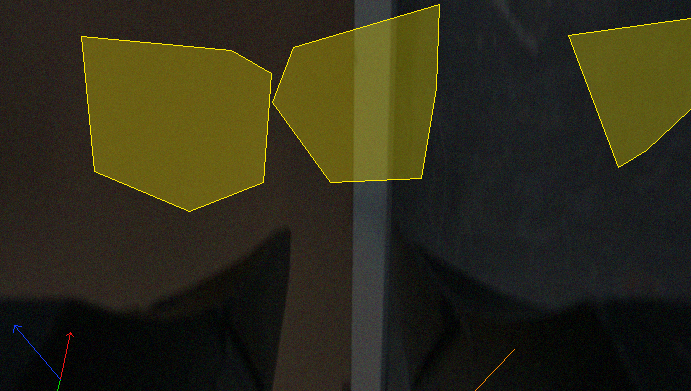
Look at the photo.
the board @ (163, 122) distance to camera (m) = 0.213
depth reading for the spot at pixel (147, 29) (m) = 0.204
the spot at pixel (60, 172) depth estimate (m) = 0.238
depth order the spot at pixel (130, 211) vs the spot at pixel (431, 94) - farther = spot at pixel (130, 211)
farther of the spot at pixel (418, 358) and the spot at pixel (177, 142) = spot at pixel (177, 142)
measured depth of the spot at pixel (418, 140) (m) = 0.195
